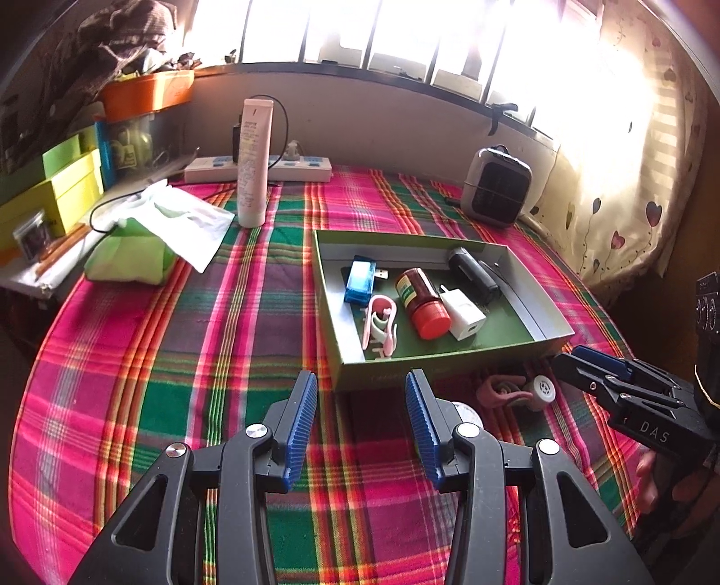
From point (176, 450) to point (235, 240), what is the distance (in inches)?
9.93

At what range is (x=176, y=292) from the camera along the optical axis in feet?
0.682

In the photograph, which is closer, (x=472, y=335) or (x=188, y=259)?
(x=188, y=259)

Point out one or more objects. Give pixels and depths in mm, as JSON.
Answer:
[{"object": "tall white tube", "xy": [255, 162], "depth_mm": 241}]

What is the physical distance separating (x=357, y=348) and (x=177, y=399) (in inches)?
5.29

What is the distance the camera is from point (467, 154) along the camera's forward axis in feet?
1.795

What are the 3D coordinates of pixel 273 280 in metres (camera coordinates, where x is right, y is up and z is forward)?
(-0.077, 0.023, 0.241)

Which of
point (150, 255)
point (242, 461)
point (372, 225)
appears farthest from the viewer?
point (372, 225)

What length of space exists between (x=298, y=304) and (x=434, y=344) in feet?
0.385

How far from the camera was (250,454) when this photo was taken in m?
0.066

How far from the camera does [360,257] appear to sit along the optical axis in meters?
0.258

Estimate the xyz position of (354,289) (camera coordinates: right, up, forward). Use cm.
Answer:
(-0.4, 1.4, 22.7)

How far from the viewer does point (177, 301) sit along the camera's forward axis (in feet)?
0.661

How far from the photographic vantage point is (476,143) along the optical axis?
52.8 centimetres

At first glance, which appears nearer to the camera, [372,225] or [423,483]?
[423,483]

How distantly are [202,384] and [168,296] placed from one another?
0.099 m

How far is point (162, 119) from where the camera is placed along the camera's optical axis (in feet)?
1.151

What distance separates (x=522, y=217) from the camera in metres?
0.529
